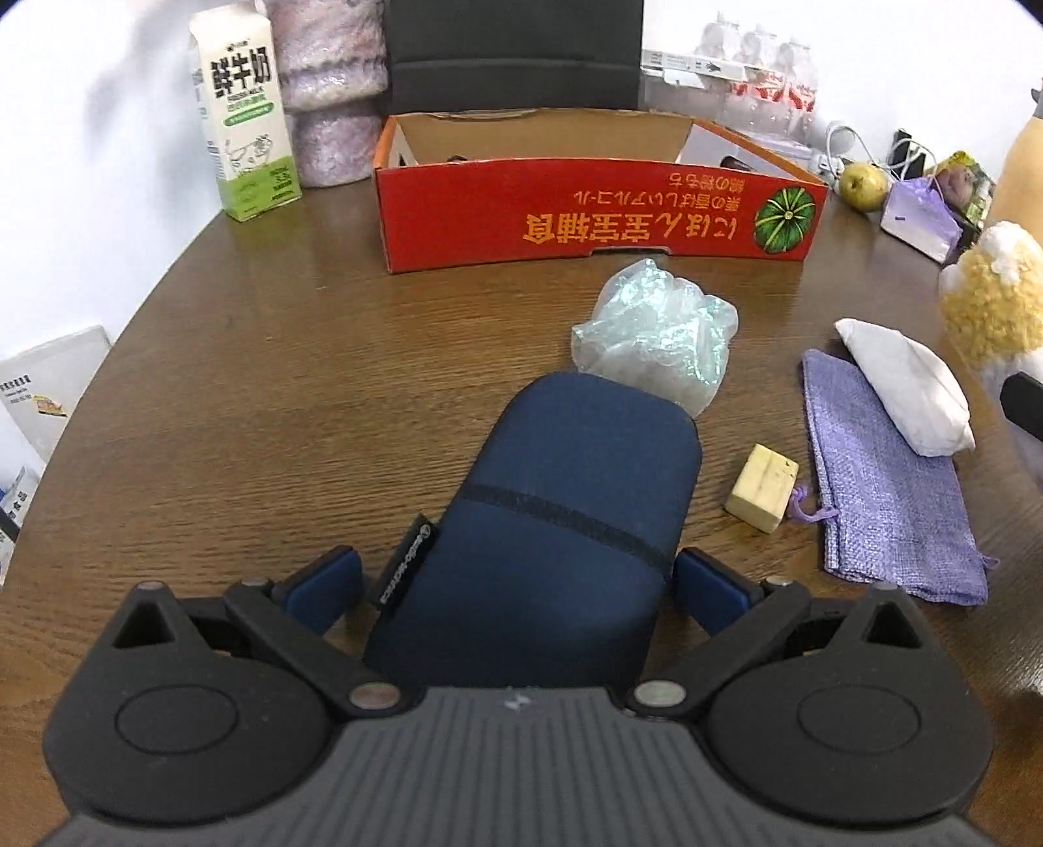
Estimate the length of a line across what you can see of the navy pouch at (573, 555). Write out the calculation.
Physical size ≈ 6.9 cm
Opposite edges: (444, 511), (667, 587)
Size in pixels = √((667 - 444)² + (587 - 511)²) = 236 px
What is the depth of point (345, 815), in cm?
3.6
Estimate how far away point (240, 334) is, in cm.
25.2
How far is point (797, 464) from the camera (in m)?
0.17
